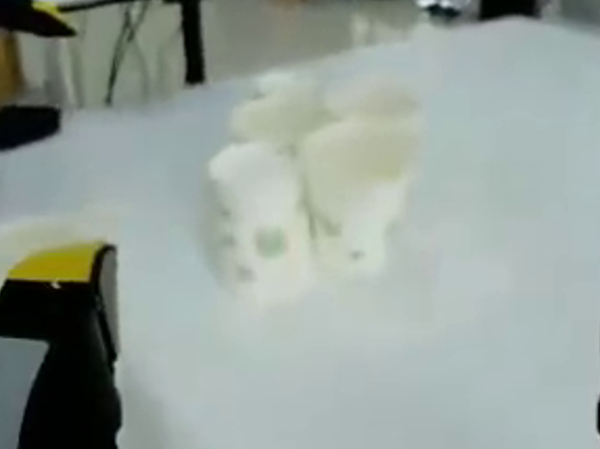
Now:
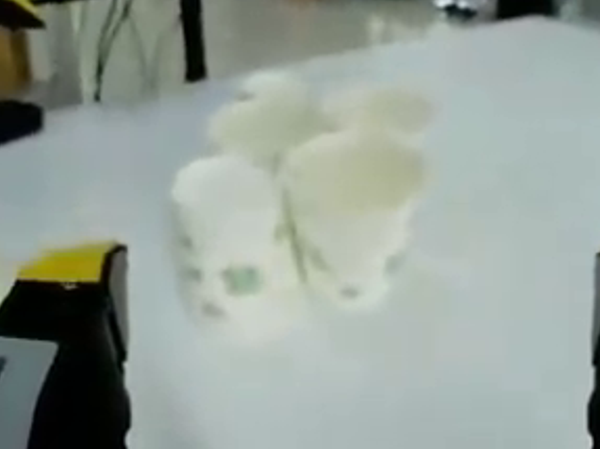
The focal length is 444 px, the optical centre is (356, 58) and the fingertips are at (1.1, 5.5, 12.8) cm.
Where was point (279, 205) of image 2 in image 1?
[298, 183]
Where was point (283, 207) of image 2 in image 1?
[301, 185]
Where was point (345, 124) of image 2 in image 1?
[347, 116]
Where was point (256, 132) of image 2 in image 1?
[275, 124]
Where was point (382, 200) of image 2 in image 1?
[383, 179]
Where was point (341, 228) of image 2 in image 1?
[349, 202]
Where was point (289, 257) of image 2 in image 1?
[306, 227]
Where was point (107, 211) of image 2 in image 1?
[134, 201]
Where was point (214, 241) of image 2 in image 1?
[248, 211]
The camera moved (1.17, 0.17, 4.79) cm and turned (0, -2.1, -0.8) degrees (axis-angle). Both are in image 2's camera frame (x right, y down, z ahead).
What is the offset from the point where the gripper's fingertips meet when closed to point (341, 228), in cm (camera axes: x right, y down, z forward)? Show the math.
Same point in image 1: (349, 202)
Lens distortion: too large to triangulate
Estimated depth ≈ 18.6 cm
Right of the camera ≈ -0.6 cm
Down from the camera ≈ 7.5 cm
Offset = (right, down, depth) − fingertips = (-0.6, 7.5, 18.6) − (1.1, 5.5, 12.8) = (-1.7, 2.0, 5.8) cm
Would closing now pinch that exact spot? no
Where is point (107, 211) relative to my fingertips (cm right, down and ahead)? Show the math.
Same point in image 1: (134, 201)
Lens distortion: too large to triangulate
Estimated depth ≈ 27.8 cm
Right of the camera ≈ -18.5 cm
Down from the camera ≈ 11.4 cm
Offset = (right, down, depth) − fingertips = (-18.5, 11.4, 27.8) − (1.1, 5.5, 12.8) = (-19.6, 5.9, 15.0) cm
Would closing now pinch that exact spot? no
